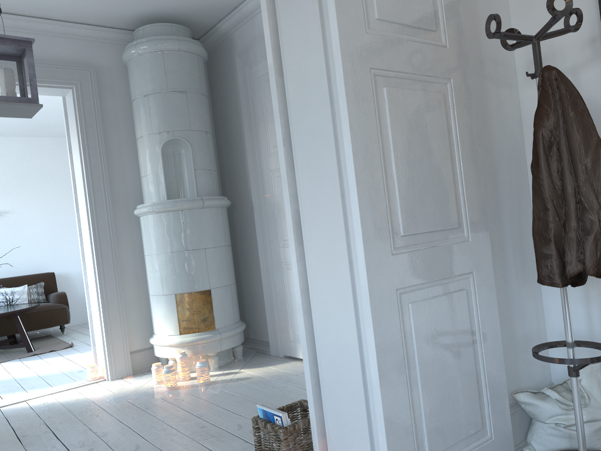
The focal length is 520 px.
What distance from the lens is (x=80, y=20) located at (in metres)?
4.03

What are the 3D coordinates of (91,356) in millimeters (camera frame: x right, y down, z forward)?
(-2086, 1213, 5189)

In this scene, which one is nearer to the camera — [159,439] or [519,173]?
[519,173]

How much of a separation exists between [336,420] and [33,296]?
6.37m

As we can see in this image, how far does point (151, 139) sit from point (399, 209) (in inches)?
111

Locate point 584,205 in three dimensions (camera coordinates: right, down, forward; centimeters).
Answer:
(92, -10, 168)

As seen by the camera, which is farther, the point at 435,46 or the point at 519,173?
the point at 519,173

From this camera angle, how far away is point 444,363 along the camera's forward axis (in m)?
1.80

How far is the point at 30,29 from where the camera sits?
3917 mm

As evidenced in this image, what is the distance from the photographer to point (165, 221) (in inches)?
156

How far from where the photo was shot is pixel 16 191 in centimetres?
738

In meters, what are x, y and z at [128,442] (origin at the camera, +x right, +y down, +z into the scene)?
(-0.90, 1.09, 2.73)

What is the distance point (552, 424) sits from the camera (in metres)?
2.04

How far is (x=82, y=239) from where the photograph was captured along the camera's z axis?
4326 millimetres

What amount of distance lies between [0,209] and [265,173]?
5.00 m

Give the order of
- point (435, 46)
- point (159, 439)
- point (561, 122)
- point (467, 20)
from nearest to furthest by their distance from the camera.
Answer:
point (561, 122)
point (435, 46)
point (467, 20)
point (159, 439)

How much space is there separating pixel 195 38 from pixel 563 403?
4.07 meters

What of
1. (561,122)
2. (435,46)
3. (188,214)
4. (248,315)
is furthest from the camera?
(248,315)

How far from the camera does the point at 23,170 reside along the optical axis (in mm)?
7453

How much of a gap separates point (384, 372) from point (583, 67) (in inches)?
59.4

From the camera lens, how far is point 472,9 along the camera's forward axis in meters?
2.18

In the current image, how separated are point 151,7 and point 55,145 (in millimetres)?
4541

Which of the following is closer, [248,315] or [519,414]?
[519,414]
